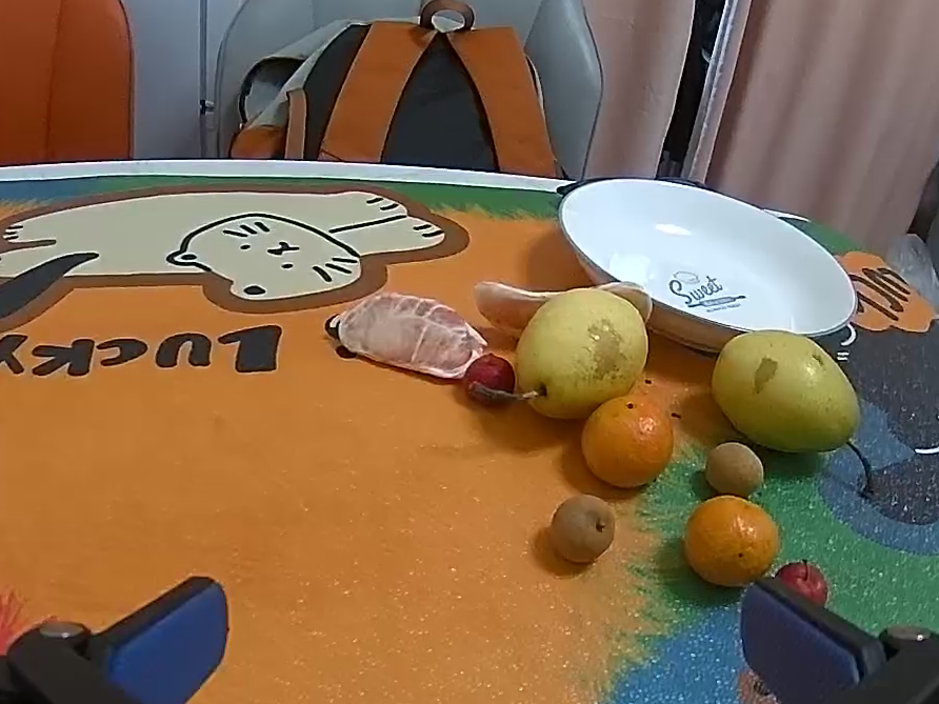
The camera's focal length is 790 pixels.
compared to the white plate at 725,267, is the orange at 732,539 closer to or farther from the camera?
closer
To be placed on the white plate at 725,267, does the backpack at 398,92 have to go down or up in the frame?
down
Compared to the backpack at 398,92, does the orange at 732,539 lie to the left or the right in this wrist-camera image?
right
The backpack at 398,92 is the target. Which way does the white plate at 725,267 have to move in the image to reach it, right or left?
left
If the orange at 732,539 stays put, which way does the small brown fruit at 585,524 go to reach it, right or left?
right
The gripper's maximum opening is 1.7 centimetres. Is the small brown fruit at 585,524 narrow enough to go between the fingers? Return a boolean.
false
